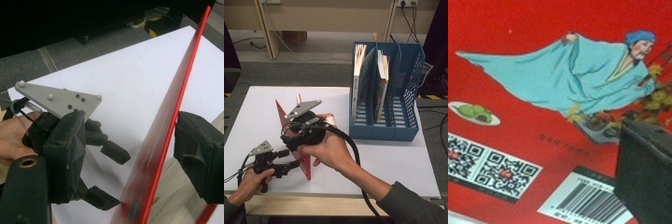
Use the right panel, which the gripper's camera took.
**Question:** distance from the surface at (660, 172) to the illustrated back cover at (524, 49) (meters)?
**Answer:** 0.049 m

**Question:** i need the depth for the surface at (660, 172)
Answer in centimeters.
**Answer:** 8.4 cm

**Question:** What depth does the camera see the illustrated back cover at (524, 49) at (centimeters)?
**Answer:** 9.8 cm

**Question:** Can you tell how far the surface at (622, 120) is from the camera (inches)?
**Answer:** 4.1 in

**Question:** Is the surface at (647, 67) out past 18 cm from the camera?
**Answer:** No

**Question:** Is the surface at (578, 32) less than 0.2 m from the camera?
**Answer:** Yes

